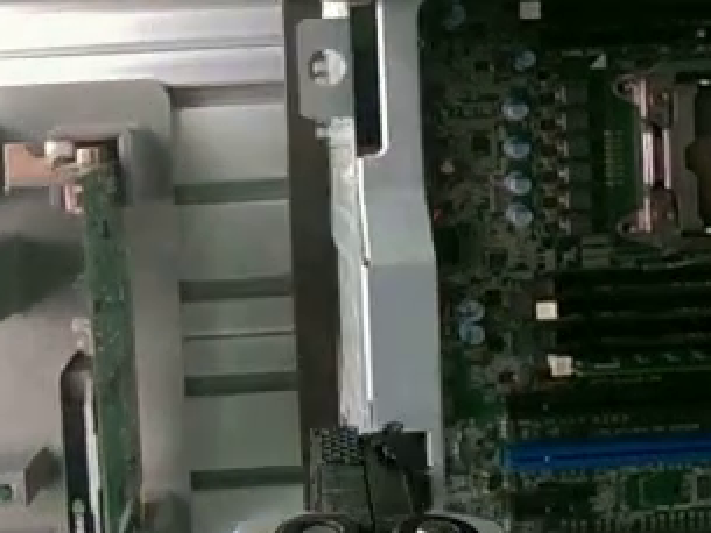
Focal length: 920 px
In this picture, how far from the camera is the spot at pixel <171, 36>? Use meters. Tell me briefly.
0.366 m or so.
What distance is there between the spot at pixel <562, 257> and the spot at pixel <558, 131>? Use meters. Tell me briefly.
Just about 0.050 m.
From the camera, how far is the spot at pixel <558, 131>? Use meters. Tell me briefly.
Looks like 0.360 m.
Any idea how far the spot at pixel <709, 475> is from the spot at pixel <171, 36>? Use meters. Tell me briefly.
About 0.282 m apart.
